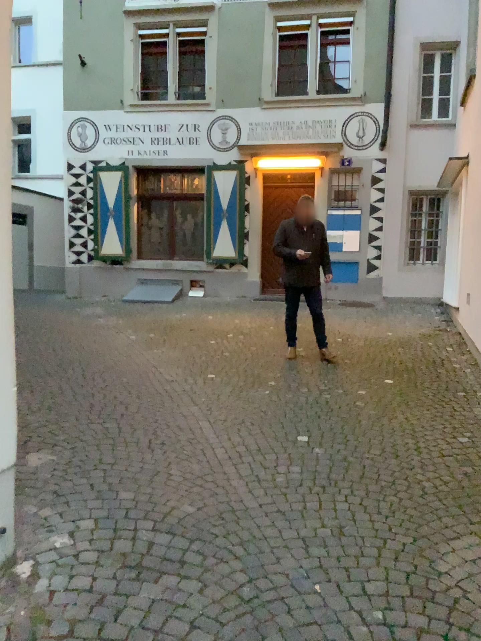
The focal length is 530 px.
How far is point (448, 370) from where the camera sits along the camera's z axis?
16.1 feet

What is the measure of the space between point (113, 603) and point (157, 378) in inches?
115

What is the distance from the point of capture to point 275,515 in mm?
2545

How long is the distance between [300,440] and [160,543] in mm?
1439

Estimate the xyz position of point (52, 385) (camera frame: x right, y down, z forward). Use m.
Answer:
(-1.48, 0.57, 4.21)

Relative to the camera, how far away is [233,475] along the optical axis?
116 inches

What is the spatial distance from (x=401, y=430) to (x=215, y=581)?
77.7 inches

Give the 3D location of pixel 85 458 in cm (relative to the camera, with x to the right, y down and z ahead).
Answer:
(-86, 81, 297)

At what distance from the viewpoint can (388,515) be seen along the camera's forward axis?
254 centimetres

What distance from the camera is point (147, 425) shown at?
11.8 feet

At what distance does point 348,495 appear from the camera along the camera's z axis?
8.98 feet

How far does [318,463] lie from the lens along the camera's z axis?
3.13 m

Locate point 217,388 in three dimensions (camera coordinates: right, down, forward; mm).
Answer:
(-184, 637, 4535)

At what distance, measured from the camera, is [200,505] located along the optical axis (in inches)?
102

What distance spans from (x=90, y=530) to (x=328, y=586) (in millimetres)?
1003

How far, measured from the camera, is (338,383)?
15.3 feet

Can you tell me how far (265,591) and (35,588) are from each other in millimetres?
828
